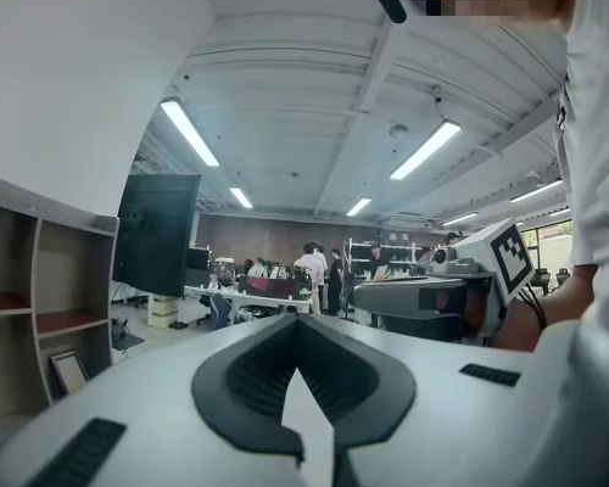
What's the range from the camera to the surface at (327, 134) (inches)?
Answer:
Close to 85.5 in.
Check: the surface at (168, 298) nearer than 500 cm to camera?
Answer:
yes
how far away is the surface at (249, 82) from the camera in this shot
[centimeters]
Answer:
Depth: 135.0 cm.
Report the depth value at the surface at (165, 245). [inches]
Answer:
I'd say 34.3 in.
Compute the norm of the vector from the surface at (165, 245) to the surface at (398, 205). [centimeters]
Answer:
471.8 cm or so.
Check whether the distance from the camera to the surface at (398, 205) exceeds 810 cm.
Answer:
no
